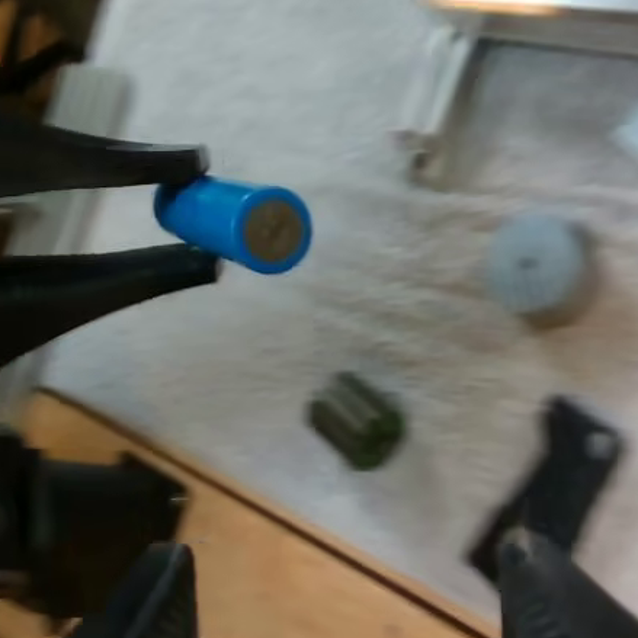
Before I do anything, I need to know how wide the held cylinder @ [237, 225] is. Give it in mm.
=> Approx. 17 millimetres.
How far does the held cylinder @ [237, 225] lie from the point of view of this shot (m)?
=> Approx. 0.189 metres.
